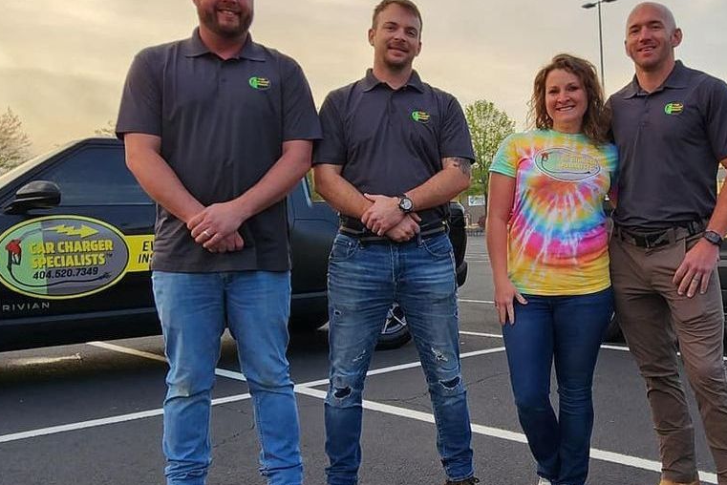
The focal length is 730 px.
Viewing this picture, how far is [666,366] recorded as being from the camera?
2847 millimetres

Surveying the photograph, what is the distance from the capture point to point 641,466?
3.36 meters

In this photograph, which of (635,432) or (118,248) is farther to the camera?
(118,248)

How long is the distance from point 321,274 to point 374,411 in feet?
5.81

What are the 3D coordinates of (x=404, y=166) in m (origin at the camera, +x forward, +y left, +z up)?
(2.88, -0.17, 0.30)

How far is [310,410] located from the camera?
4.55 m

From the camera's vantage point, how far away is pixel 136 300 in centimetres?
537

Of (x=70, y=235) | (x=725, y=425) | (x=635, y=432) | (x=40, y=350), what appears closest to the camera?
(x=725, y=425)

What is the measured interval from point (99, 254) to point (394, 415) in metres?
2.37

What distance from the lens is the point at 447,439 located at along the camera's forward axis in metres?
2.96

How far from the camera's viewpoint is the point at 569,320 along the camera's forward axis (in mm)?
2752

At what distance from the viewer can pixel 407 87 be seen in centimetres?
294

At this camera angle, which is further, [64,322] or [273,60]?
[64,322]

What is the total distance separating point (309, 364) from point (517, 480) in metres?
2.84

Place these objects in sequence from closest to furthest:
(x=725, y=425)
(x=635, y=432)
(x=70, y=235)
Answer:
(x=725, y=425) → (x=635, y=432) → (x=70, y=235)

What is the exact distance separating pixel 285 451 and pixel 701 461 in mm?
1989

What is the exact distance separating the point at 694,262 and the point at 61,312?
13.7 feet

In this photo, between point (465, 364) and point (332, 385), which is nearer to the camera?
point (332, 385)

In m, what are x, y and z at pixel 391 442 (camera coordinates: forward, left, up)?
(3.88, -0.15, -1.05)

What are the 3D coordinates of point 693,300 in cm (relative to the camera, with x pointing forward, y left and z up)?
(263, -123, -22)

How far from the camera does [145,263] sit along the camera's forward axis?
5.37m

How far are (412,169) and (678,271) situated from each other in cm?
109

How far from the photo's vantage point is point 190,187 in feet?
9.33
